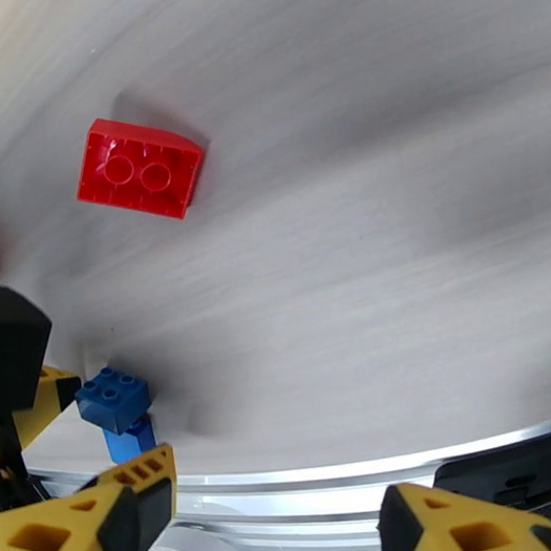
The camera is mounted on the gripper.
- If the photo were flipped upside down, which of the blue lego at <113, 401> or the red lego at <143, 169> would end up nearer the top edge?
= the blue lego
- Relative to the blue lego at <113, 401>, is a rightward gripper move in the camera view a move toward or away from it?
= away from
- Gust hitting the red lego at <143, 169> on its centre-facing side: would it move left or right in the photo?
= left
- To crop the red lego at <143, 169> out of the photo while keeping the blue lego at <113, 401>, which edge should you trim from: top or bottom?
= top
